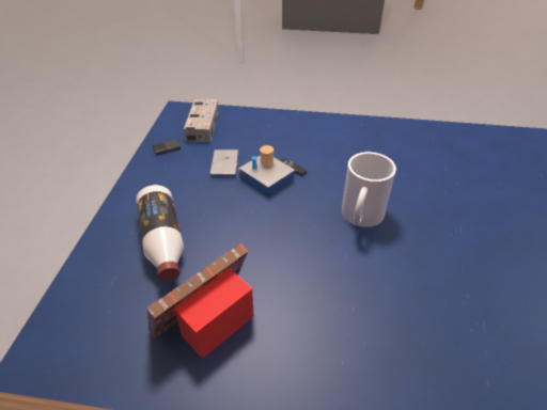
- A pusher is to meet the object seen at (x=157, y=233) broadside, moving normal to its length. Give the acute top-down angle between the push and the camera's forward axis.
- About 71°
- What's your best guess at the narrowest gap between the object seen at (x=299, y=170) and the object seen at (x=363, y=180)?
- About 10.1cm
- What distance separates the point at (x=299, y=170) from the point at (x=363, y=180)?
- About 18.3cm
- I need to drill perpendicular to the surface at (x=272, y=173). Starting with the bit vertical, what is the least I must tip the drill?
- About 0°
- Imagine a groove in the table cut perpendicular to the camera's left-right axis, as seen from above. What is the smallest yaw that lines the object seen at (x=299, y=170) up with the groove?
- About 45°
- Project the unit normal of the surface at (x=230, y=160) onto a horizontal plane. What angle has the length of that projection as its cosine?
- About 89°
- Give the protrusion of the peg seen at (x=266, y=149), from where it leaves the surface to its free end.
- About 2.9cm
